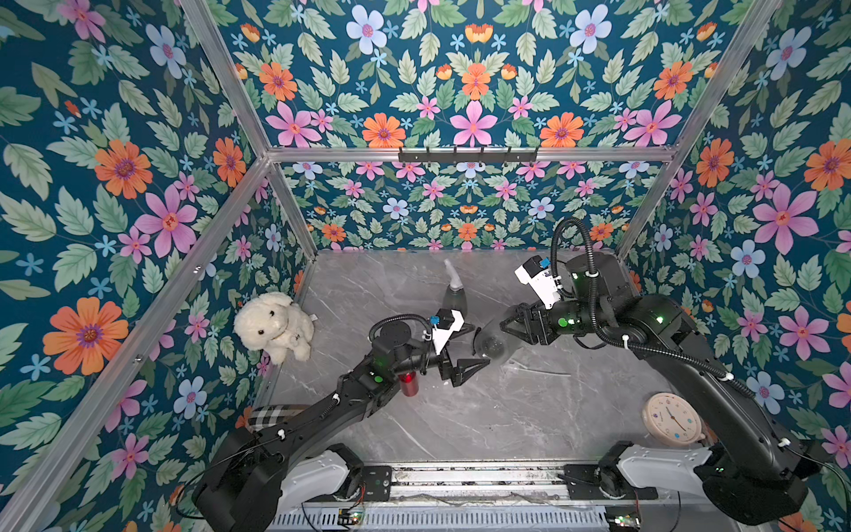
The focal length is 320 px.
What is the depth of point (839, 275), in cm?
57.5
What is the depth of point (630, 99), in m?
0.849
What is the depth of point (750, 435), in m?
0.386
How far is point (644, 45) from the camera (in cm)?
75.5
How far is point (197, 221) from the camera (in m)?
0.730
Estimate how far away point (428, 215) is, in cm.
114.8
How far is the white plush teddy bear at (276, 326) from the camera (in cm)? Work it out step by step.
Edges: (242, 304), (310, 348)
Actual size ≈ 21.7 cm
Apparent size = √((310 − 242)² + (348 − 304)²) = 81 px
Distance from the camera = focal length × actual size ÷ apparent size = 320 × 21.7 ÷ 81 = 85.7 cm
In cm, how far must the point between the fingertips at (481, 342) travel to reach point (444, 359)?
10.8
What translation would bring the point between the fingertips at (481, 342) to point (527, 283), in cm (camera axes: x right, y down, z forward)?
7.0, -12.9, -12.2
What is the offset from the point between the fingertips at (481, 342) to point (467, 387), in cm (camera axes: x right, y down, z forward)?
-2.0, 16.5, 20.6
